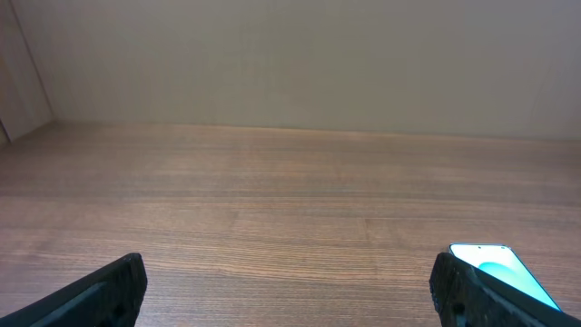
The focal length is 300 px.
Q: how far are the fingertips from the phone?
12.6 in

